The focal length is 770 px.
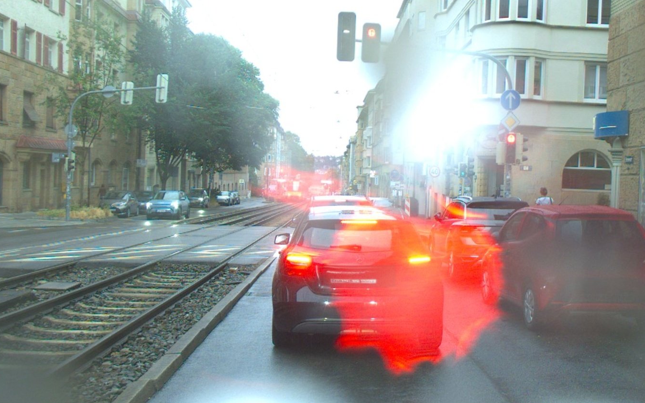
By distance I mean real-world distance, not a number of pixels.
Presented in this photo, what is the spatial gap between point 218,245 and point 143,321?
42.2ft

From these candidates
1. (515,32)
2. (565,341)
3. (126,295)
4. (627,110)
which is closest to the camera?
(565,341)

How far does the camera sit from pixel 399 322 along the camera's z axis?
7.49 metres

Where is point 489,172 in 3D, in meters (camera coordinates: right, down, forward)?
(7.69, -1.26, 35.29)

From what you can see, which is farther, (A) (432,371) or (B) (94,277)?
(B) (94,277)

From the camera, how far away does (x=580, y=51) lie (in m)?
34.0

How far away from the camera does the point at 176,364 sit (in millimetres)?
6754

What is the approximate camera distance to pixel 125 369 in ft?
22.8

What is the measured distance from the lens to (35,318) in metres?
9.79

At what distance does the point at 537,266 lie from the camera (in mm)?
9150

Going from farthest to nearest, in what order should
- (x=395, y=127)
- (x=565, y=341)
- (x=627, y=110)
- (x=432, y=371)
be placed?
(x=395, y=127) → (x=627, y=110) → (x=565, y=341) → (x=432, y=371)

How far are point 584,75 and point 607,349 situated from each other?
28604 mm

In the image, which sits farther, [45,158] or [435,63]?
[435,63]

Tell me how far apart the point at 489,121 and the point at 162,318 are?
26265 millimetres

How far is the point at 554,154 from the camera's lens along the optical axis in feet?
112

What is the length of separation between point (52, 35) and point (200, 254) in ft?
101

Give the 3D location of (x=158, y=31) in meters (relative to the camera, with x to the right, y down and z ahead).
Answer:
(-12.17, -12.09, 58.03)

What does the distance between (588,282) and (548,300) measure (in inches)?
19.9

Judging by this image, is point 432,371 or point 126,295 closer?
point 432,371

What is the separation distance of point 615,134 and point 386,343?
12131 mm

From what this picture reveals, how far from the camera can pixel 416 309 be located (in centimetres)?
755

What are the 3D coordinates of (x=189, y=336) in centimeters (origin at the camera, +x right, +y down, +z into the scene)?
(-136, 131, 795)

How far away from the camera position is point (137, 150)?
6761cm
